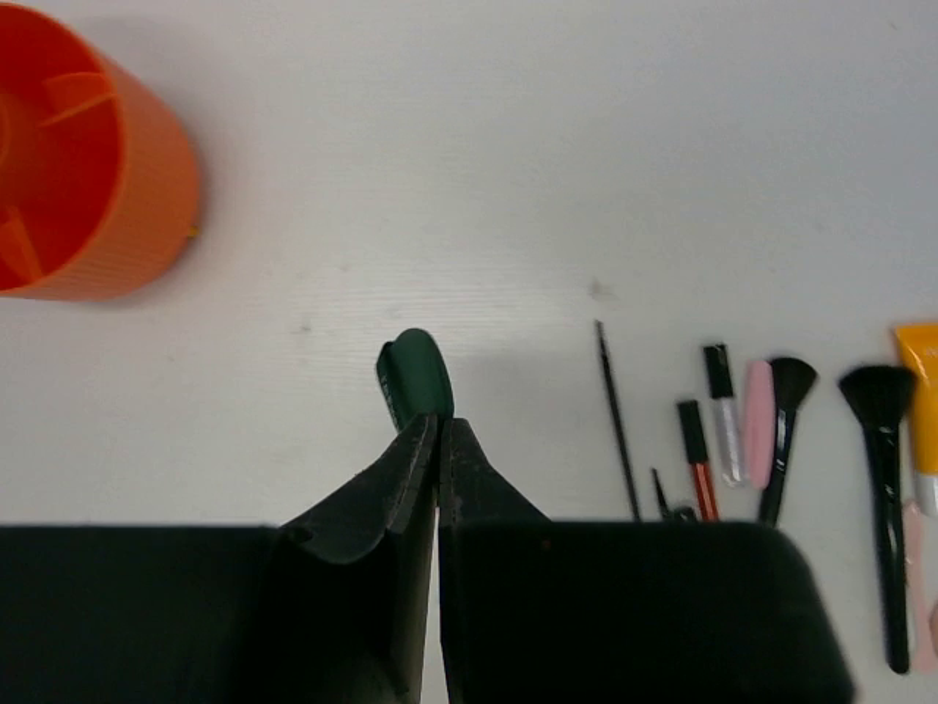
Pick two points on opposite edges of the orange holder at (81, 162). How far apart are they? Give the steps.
Real size ≈ 13.3 cm
Edges: (101, 55), (101, 298)
Apparent size = 298 - 55 = 243 px
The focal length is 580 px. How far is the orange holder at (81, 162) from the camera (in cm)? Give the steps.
Distance from the camera = focal length * real size / apparent size = 580 * 13.3 / 243 = 31.7 cm
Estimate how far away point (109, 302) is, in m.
0.39
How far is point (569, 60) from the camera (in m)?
0.36
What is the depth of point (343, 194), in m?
0.37
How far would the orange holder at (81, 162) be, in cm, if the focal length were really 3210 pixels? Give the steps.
Distance from the camera = focal length * real size / apparent size = 3210 * 13.3 / 243 = 175.7 cm
